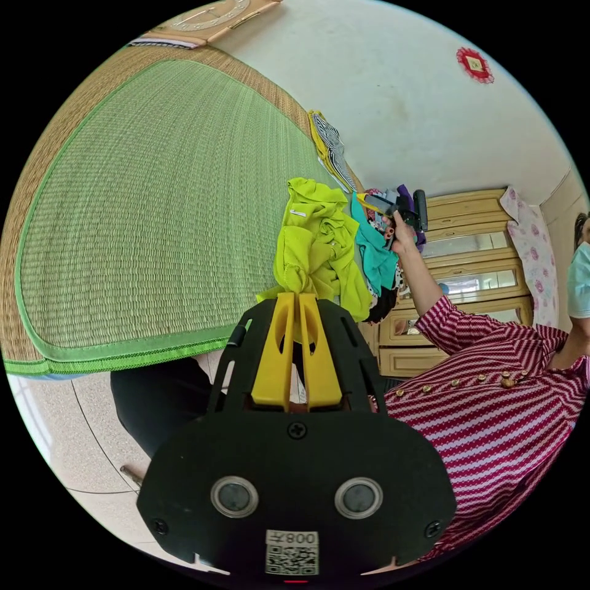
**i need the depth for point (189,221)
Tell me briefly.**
Roughly 19.0 cm from the viewpoint.

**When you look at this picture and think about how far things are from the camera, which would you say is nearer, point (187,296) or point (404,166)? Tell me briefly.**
Point (187,296) is nearer the lens.

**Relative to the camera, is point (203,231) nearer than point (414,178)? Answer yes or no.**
Yes

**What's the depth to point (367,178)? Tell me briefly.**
It's about 113.9 cm away.

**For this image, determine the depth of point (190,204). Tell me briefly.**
About 19.0 cm.

